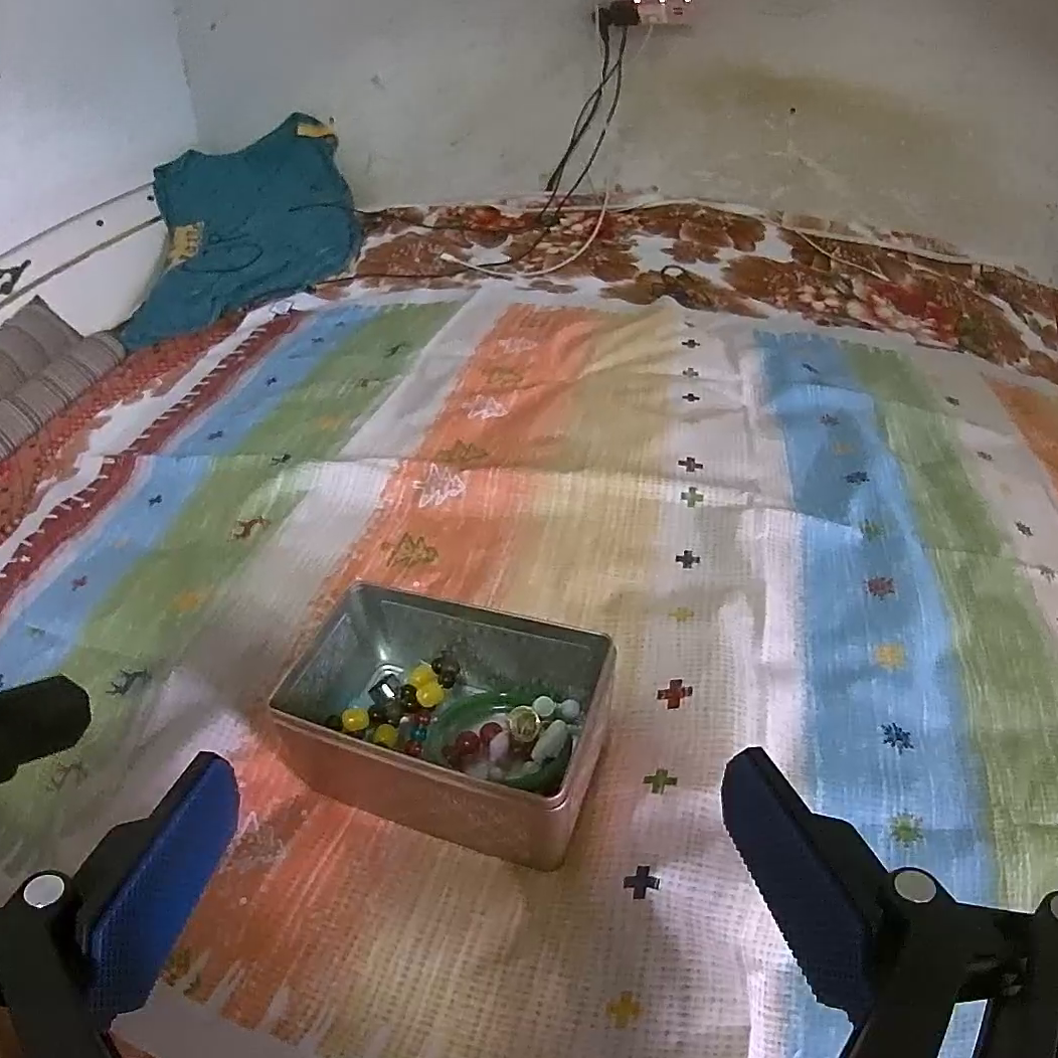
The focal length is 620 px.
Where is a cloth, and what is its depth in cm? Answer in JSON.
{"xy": [259, 223], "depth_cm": 90.8}
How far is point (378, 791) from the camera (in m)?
0.271
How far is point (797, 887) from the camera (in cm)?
7.9
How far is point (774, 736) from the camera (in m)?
0.298
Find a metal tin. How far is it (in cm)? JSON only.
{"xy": [377, 628], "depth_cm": 33.9}
